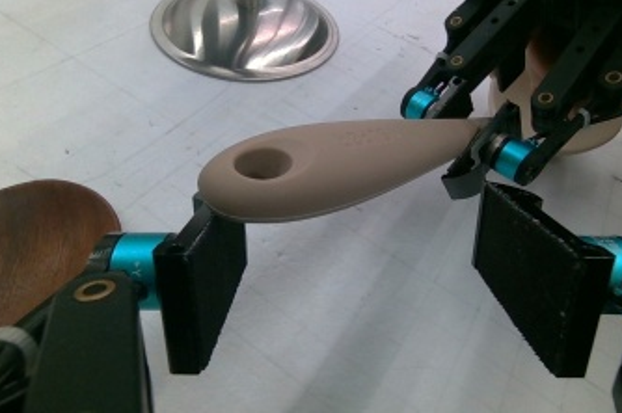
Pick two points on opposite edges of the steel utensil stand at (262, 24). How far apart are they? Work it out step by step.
Actual size ≈ 14.7 cm
Edge pixels: (149, 24), (334, 24)
Size in the image = 334 - 149 = 185 px
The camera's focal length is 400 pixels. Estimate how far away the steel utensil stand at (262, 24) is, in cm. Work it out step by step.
Distance from the camera = focal length * actual size / size in the image = 400 * 14.7 / 185 = 31.8 cm
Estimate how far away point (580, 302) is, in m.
0.07
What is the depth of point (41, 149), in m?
0.22
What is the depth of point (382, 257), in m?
0.21
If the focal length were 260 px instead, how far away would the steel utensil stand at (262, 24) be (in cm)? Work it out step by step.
Distance from the camera = focal length * actual size / size in the image = 260 * 14.7 / 185 = 20.7 cm
